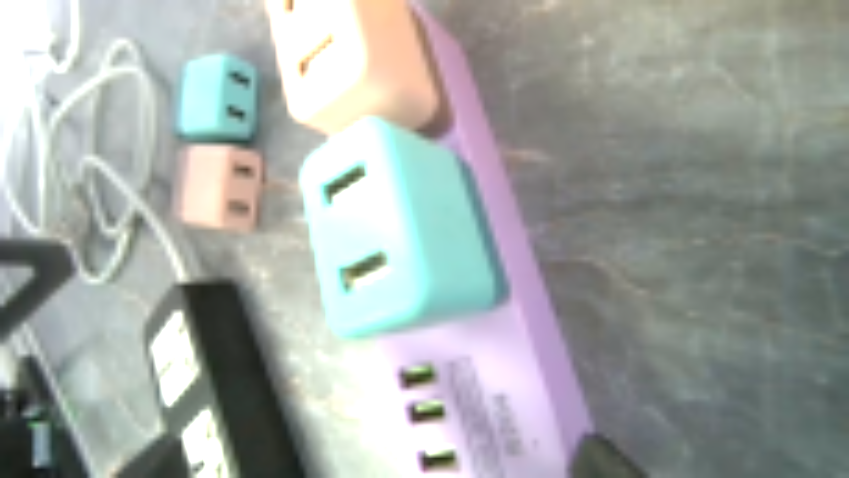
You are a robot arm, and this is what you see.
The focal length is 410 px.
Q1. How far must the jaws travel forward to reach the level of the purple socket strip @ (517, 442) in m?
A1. 0.009 metres

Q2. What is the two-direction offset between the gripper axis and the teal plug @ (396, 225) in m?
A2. right by 0.005 metres / up by 0.050 metres

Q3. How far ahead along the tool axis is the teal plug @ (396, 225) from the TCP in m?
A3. 0.012 metres

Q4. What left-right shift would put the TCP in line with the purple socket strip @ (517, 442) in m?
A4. right by 0.037 metres

